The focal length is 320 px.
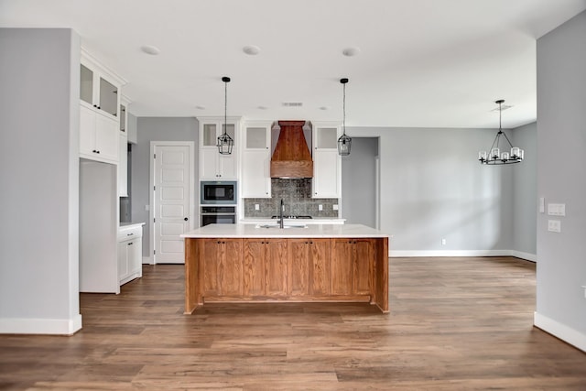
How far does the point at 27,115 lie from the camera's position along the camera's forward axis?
286 cm

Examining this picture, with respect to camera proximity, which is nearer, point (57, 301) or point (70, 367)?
point (70, 367)

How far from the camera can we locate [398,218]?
6.62 m

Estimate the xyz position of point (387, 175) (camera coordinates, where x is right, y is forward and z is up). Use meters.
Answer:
(1.97, 6.62, 0.42)

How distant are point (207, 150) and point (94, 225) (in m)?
2.33

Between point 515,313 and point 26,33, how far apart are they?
18.2ft

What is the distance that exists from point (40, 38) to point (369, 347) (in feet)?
13.0

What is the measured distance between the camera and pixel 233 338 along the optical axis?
2.79 metres

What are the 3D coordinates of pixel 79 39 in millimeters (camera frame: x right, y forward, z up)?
(-2009, 2990, 1463)

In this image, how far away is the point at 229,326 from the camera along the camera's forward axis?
3053mm

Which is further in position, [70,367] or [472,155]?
[472,155]

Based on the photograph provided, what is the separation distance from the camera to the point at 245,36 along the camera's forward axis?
2.98 meters

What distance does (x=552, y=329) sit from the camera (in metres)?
2.85

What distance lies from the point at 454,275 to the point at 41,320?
5364 millimetres

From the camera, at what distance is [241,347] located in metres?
2.62

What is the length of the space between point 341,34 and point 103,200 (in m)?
3.49

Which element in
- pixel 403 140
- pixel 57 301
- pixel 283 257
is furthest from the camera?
pixel 403 140

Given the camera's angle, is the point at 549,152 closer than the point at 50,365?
No

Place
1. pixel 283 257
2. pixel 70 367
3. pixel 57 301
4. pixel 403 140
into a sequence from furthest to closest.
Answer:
pixel 403 140
pixel 283 257
pixel 57 301
pixel 70 367

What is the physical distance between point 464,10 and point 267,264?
3011 mm

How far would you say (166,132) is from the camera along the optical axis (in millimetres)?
5887

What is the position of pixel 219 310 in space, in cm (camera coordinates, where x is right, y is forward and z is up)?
(-80, 347, -126)

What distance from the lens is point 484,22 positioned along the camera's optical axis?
2730mm
